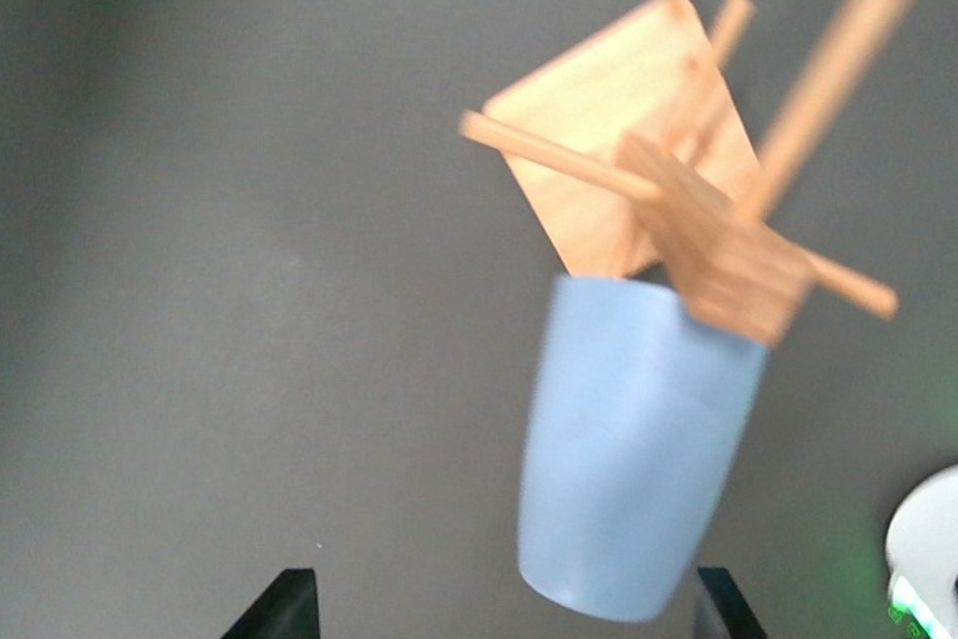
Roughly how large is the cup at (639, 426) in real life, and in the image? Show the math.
Real size ≈ 11.3 cm
Opposite edges: (602, 616), (667, 287)
Size in pixels = sqrt((667 - 602)^2 + (616 - 287)^2) = 335 px
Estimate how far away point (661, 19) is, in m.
0.430
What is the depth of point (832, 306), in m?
0.517
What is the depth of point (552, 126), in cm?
46.1
